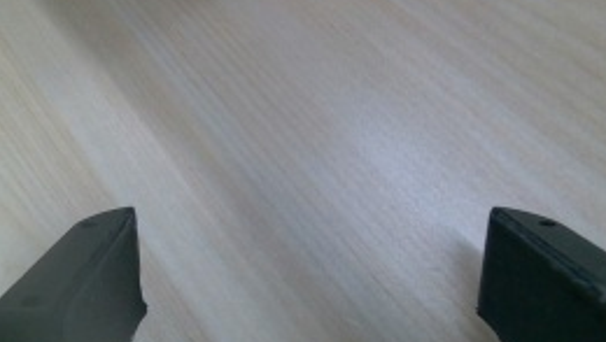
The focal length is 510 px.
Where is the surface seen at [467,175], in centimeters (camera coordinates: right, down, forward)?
(3.9, 0.1, 12.5)

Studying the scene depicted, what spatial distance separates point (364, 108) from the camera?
0.441ft

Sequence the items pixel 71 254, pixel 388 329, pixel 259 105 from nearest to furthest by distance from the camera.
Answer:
pixel 71 254 < pixel 388 329 < pixel 259 105

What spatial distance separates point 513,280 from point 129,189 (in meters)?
0.099

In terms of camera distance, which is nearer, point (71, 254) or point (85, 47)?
point (71, 254)

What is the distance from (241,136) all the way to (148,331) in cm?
5.7

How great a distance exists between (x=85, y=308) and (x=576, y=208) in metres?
0.107

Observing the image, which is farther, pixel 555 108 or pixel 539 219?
pixel 555 108

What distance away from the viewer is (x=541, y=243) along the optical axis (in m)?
0.080

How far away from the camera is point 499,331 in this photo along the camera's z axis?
94mm

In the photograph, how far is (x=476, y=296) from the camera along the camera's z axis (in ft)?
0.383

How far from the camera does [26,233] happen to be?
13.8cm

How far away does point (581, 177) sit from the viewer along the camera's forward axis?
12.1cm

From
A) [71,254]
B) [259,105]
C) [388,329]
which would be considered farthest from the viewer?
[259,105]

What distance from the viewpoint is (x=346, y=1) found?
0.145 metres

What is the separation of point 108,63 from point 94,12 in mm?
20

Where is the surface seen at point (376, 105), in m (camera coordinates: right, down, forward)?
(0.019, -0.017, 0.134)

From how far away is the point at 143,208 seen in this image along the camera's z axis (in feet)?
0.444

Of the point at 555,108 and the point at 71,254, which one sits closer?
the point at 71,254

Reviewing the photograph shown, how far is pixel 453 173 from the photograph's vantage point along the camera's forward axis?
12.6 cm

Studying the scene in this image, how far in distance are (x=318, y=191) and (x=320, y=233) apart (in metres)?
0.011

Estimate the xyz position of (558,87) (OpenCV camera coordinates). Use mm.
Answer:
(61, -20, 128)

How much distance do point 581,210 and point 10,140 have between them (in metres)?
0.156
